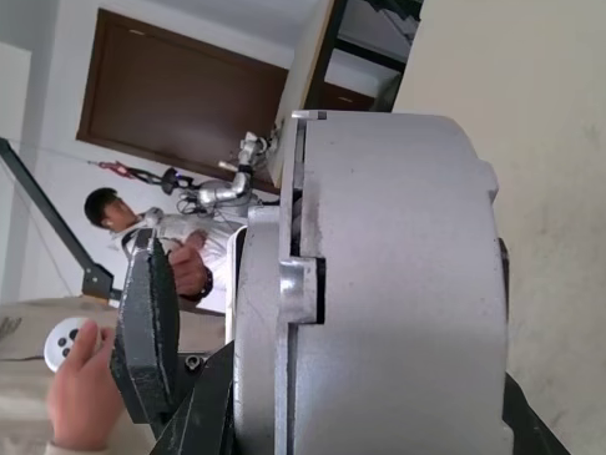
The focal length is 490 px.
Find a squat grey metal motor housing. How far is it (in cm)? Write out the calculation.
Pixel: (373, 433)
Opposite edges: (236, 343), (506, 343)
Size in the image = 506 − 236 = 270 px
True size ≈ 3.5 cm
Depth = focal length × true size ÷ size in the image = 490 × 3.5 ÷ 270 = 6.4 cm
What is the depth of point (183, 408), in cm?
7.5
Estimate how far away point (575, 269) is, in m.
0.239
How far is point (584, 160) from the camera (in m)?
0.252
